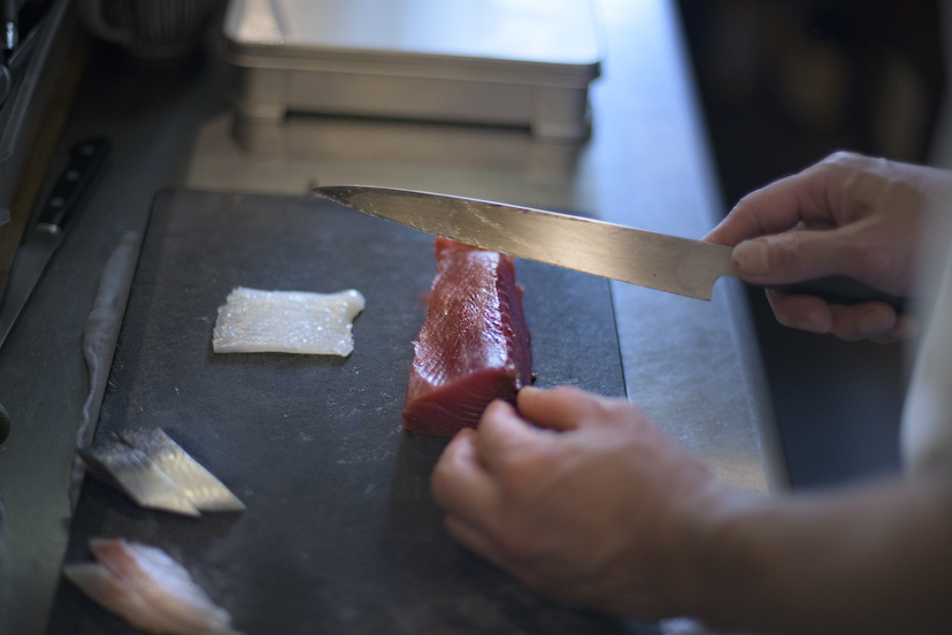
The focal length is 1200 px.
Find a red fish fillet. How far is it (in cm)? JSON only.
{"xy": [468, 342], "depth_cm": 68.5}
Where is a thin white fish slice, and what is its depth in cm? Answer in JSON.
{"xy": [286, 322], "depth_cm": 72.5}
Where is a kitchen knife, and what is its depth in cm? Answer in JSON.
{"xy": [580, 241], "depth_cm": 70.9}
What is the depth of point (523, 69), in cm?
86.2
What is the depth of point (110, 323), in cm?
73.7
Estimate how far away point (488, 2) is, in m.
0.914
